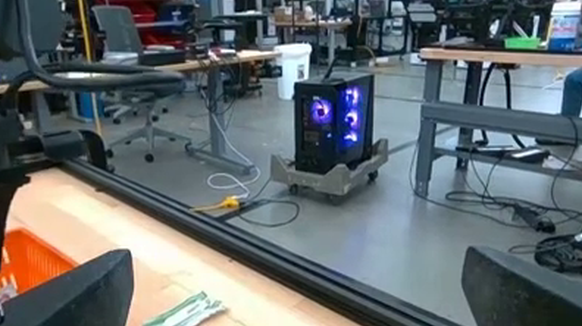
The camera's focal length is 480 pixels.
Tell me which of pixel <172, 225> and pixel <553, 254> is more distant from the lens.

pixel <553, 254>

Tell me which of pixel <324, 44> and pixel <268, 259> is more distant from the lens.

pixel <324, 44>

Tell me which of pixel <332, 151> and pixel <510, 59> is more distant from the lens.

pixel <332, 151>

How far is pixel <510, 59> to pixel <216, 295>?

around 1.46 metres

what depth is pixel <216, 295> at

around 0.41 metres

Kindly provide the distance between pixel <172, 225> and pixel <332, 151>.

around 1.85 metres

